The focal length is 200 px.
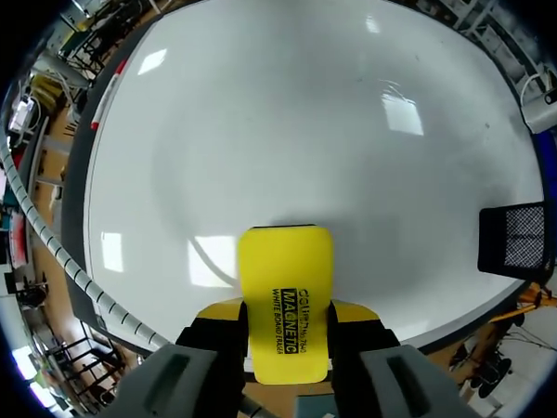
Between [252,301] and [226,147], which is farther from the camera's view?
[226,147]

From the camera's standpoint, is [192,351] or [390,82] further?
[390,82]

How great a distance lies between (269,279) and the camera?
0.090m

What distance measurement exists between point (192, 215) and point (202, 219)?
1.0 cm

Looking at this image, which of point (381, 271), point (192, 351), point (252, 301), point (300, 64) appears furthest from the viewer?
point (300, 64)

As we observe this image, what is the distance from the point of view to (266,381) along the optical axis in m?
0.085

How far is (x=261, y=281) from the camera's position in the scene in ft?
0.295

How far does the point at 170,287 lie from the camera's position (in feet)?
0.473

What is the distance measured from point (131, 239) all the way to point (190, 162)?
0.098m

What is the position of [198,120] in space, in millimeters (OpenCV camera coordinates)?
(-75, -83, 158)

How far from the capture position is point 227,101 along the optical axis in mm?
158

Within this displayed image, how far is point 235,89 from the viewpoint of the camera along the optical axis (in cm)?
15.9

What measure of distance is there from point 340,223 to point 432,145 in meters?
0.128

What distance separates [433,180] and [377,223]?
0.247 feet

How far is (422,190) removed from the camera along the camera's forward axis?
0.138 meters

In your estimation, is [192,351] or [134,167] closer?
[192,351]

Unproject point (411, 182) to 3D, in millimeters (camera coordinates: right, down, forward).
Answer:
(114, -24, 139)

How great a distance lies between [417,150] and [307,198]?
0.380 feet

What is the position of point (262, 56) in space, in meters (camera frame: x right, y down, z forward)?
(-0.020, -0.164, 0.163)

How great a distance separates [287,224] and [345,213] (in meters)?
0.045

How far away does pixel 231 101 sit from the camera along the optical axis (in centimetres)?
15.8

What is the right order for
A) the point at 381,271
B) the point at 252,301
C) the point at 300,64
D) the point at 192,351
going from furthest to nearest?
the point at 300,64 → the point at 381,271 → the point at 252,301 → the point at 192,351

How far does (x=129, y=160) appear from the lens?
16.1 cm
